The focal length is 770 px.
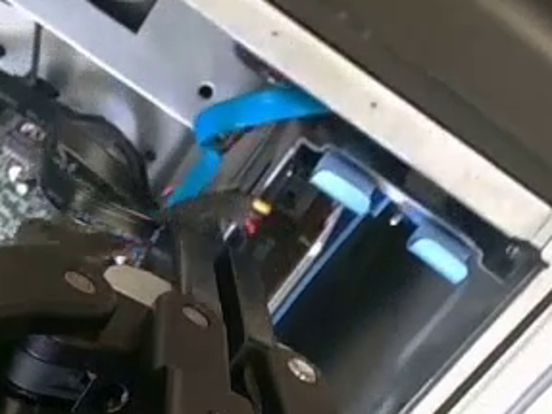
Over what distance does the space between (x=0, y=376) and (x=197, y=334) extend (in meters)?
0.030

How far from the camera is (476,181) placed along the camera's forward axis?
7.45 inches

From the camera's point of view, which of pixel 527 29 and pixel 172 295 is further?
pixel 527 29

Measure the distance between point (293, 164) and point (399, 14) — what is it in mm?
47

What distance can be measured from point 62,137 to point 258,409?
0.241 meters

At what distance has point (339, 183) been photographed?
0.649 feet

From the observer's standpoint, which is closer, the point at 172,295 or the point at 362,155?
the point at 172,295

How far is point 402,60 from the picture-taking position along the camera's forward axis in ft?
0.596

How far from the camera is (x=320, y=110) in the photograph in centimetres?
19.3

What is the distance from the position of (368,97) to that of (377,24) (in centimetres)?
1.6

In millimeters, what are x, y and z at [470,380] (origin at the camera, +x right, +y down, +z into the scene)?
(51, 46, 205)

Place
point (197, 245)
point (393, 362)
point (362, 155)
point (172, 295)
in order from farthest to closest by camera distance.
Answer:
point (393, 362) → point (362, 155) → point (197, 245) → point (172, 295)

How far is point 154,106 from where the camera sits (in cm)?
34.5

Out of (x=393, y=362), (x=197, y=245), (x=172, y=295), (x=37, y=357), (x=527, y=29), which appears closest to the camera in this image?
(x=37, y=357)

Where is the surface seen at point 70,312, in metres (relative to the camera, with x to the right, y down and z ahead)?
(-0.030, 0.015, 0.106)

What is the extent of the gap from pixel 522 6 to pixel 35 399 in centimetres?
13.7

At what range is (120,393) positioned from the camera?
0.362ft

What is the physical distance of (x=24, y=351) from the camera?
10.2cm

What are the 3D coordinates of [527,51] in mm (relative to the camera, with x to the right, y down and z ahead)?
(55, -34, 182)

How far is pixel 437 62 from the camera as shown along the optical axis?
0.181m

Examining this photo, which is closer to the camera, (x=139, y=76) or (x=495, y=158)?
(x=495, y=158)

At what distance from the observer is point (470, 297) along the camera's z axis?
225 mm

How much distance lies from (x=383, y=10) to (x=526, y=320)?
3.33 inches
